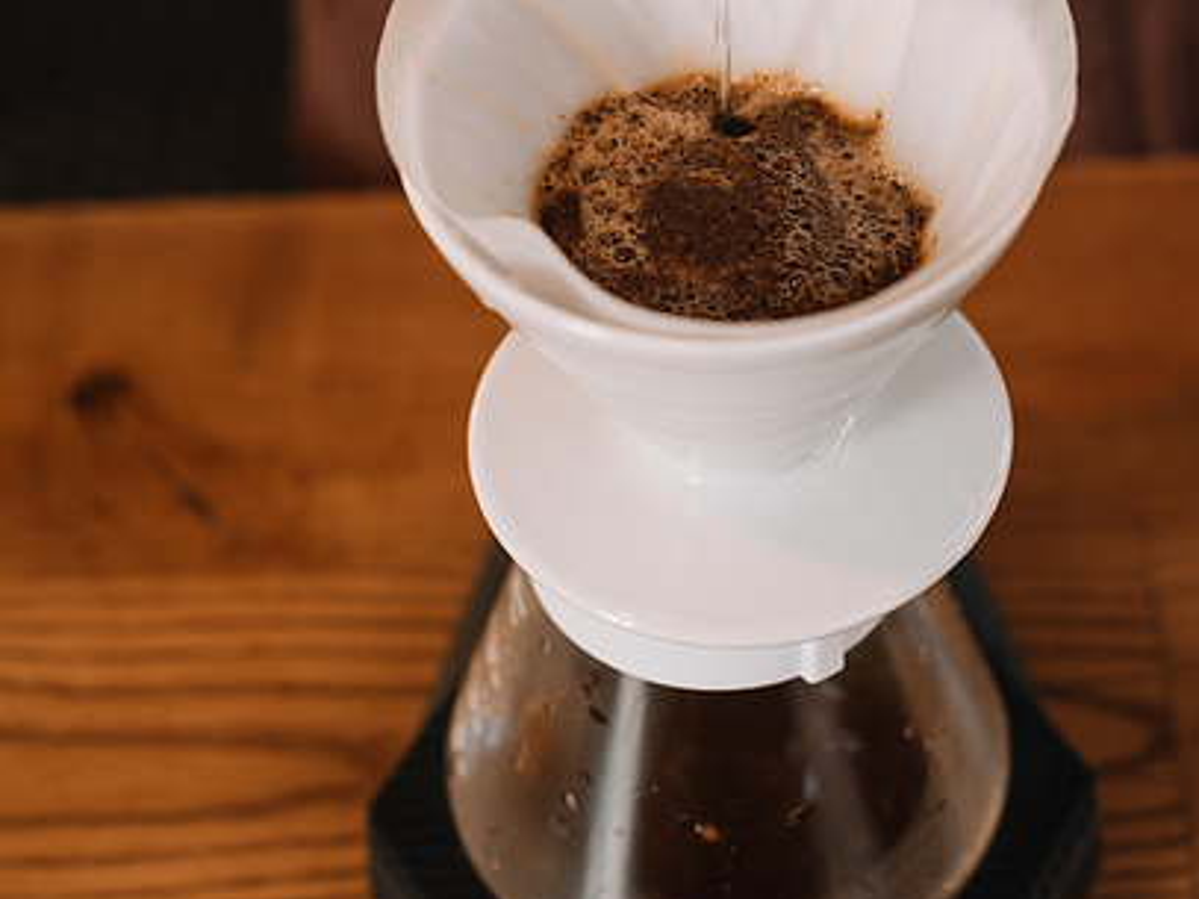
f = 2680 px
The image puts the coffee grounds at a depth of 47 cm.
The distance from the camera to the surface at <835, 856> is 53 cm.
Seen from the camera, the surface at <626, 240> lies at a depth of 46 cm.
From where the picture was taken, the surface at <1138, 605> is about 64 cm away.
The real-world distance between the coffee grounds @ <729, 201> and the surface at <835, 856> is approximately 15 cm.
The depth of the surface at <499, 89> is 46 cm.
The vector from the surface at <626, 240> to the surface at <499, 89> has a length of 3 cm.
